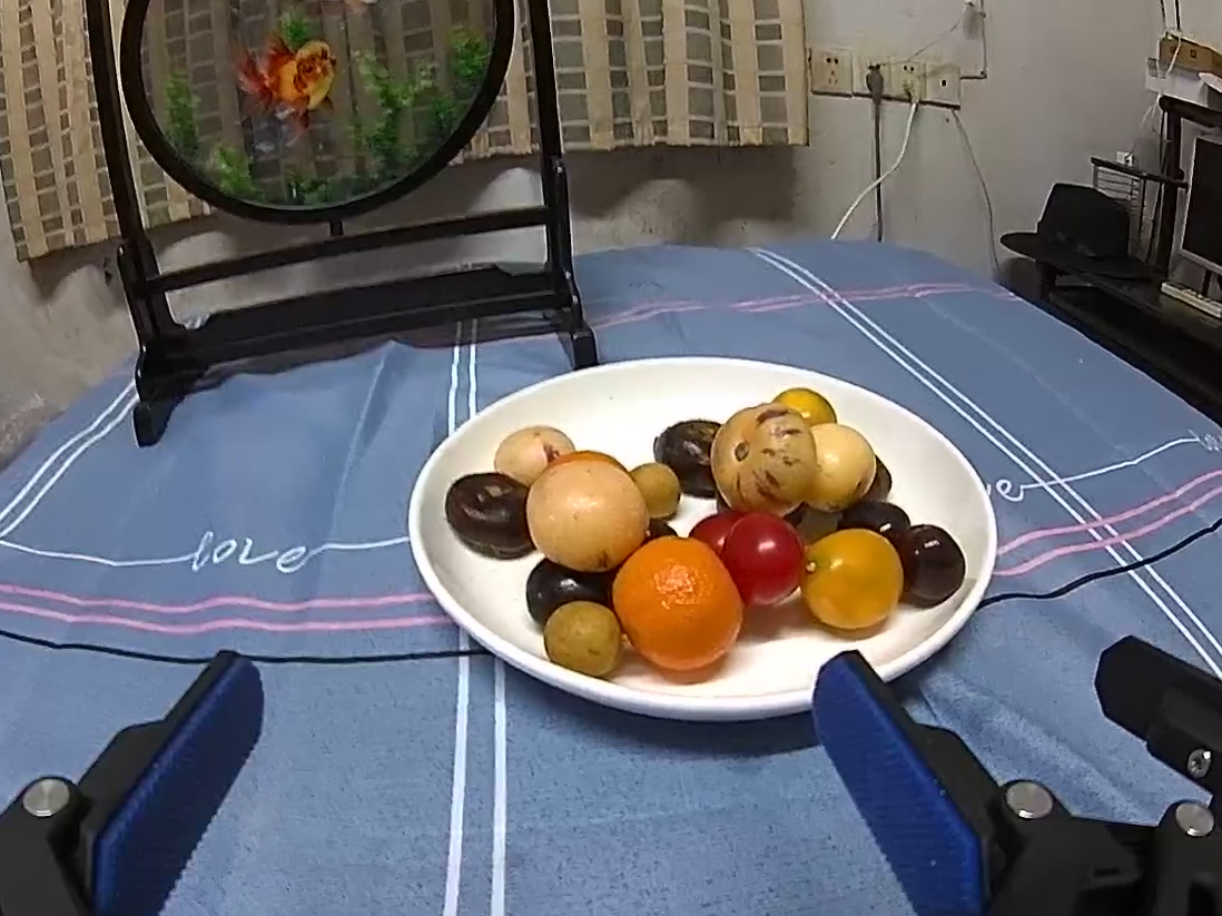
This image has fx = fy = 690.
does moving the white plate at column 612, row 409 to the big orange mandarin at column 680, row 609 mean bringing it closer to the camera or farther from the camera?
closer
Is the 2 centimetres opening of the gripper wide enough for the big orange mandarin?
No.
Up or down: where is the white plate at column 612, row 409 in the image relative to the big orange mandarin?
up
